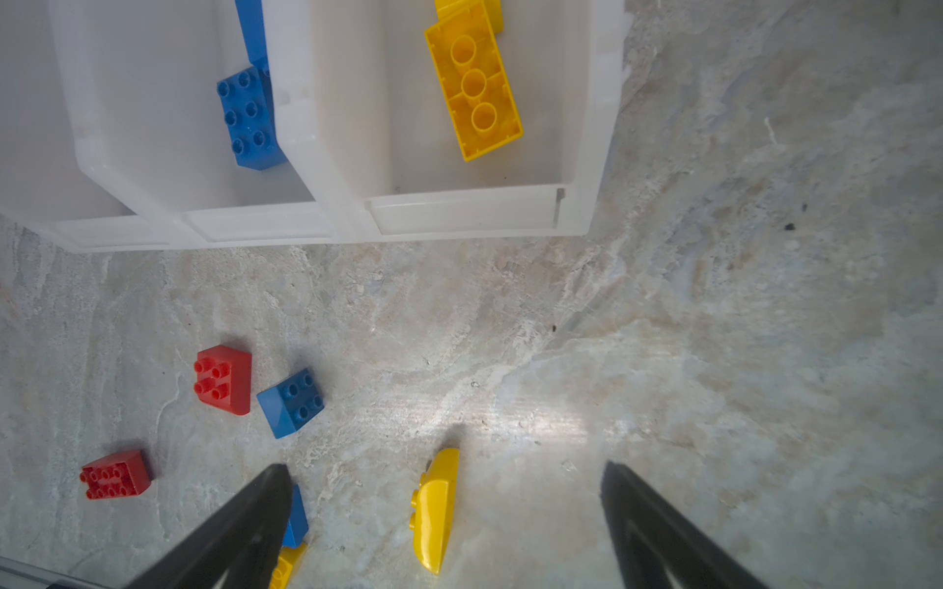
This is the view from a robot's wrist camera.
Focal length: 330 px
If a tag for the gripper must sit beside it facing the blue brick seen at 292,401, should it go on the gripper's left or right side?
left
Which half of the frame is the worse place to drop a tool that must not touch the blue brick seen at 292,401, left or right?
left
